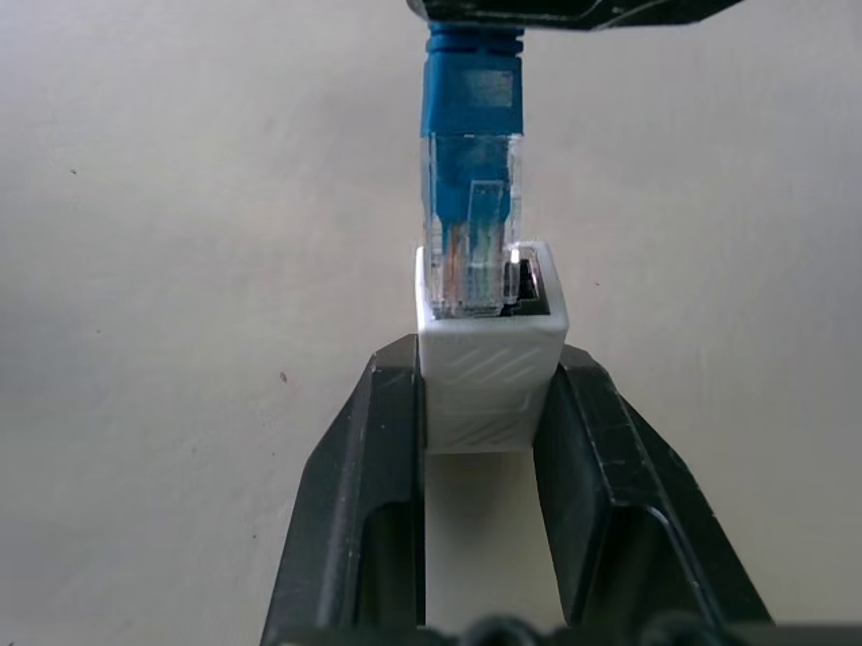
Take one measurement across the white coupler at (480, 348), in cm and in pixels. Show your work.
True size ≈ 2.1 cm
Endpoints: (419, 352), (563, 343)
Size in the image = √((563 - 419)² + (352 - 343)²) = 144 px
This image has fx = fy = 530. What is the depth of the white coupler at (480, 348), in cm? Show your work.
Distance = focal length × true size / size in the image = 530 × 2.1 / 144 = 7.7 cm
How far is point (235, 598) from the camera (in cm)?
8.7
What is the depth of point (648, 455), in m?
0.066
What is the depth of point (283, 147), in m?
0.136
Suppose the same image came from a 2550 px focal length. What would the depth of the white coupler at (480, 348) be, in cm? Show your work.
Distance = focal length × true size / size in the image = 2550 × 2.1 / 144 = 37.2 cm
